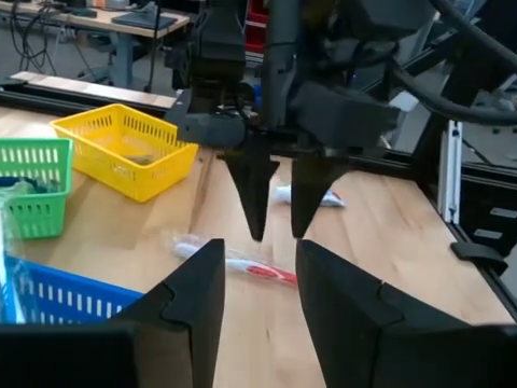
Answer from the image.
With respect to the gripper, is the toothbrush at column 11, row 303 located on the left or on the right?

Left

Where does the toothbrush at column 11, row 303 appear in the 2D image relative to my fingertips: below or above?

Below

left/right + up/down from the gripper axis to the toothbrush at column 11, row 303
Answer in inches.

Left by 5.6 inches, down by 3.0 inches

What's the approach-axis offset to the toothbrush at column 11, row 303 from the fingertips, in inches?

3.0 inches

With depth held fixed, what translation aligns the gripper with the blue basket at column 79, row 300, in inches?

Left by 4.4 inches, down by 3.5 inches

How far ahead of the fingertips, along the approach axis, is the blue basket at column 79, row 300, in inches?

3.8 inches

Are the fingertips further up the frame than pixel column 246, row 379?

Yes

